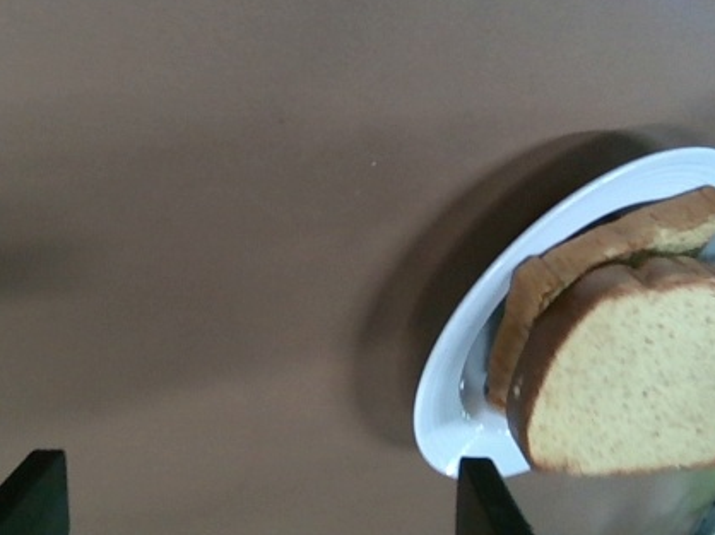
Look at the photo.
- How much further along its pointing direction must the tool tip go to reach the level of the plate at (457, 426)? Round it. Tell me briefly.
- Roughly 0.18 meters.
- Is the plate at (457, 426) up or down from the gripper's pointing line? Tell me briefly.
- The gripper should go down.
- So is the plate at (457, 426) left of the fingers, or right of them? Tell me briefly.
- right
